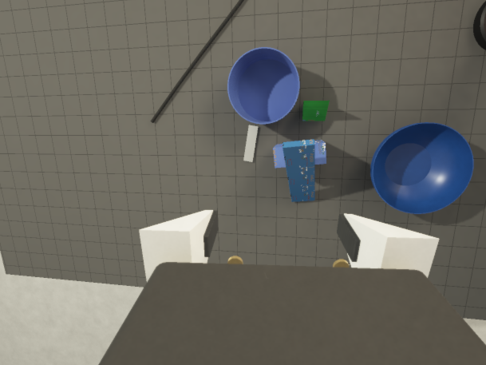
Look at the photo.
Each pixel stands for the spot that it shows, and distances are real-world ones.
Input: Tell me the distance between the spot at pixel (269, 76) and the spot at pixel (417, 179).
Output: 325 millimetres
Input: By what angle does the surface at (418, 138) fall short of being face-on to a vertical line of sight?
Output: 35°
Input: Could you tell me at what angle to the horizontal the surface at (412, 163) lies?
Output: 0°
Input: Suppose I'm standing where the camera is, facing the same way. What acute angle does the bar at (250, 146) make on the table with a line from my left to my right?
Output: 81°
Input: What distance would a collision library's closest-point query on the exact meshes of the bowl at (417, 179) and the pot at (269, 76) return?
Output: 154 millimetres
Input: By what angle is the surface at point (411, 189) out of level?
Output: 32°
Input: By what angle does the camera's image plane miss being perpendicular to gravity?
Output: 17°
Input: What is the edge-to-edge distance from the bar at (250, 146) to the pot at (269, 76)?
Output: 10 millimetres
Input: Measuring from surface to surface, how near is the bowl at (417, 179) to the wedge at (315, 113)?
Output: 102 millimetres
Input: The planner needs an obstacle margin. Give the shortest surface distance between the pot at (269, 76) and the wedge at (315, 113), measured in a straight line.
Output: 11 millimetres
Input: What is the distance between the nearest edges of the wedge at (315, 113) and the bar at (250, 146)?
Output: 83 millimetres
